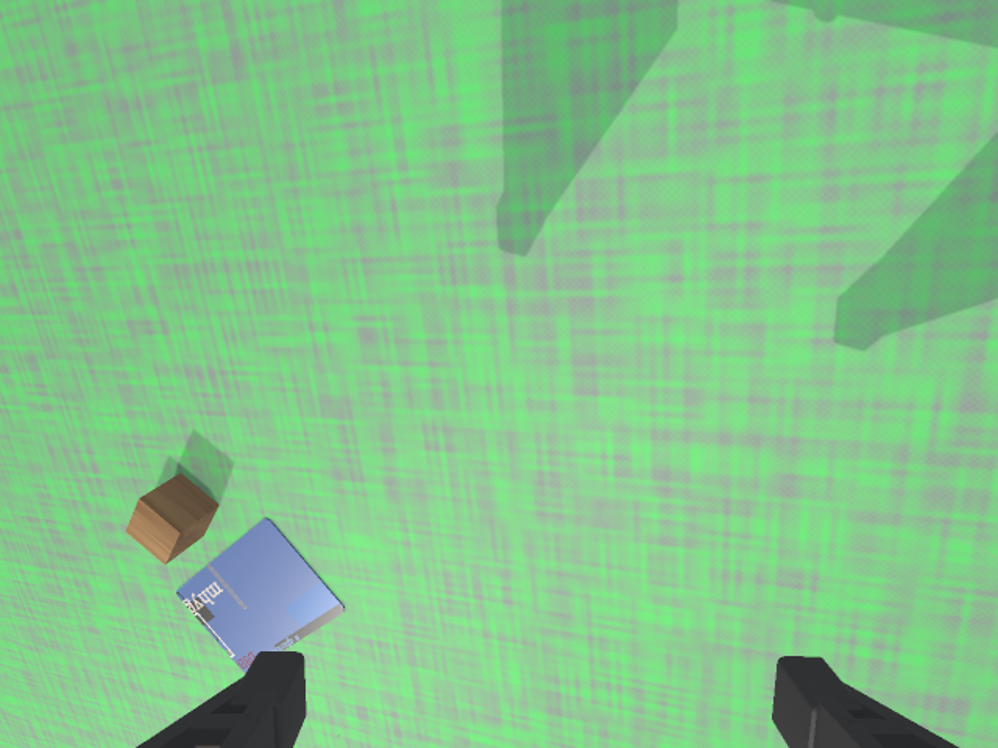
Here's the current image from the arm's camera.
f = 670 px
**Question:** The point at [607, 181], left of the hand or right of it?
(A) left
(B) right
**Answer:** B

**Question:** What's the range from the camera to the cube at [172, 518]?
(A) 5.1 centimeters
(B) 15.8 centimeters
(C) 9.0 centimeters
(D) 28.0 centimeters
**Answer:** D

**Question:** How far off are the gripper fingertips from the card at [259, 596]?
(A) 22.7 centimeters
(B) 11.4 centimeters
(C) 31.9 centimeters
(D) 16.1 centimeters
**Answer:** A

